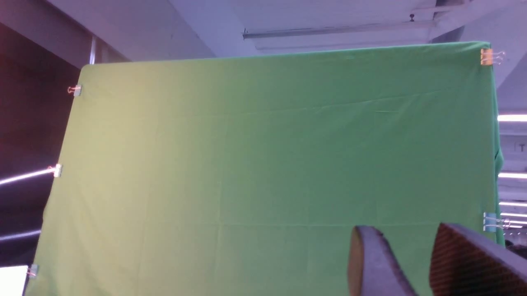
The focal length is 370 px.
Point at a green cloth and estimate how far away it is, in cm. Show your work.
Location: (235, 156)
Edges: (63, 171), (498, 168)
Size in the image = √((498 - 63)² + (171 - 168)²) = 435 px
Real size ≈ 78.3 cm
Depth = focal length × real size / size in the image = 370 × 78.3 / 435 = 66.6 cm
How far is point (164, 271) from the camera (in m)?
0.66
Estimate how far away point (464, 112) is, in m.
0.59
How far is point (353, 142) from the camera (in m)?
0.62
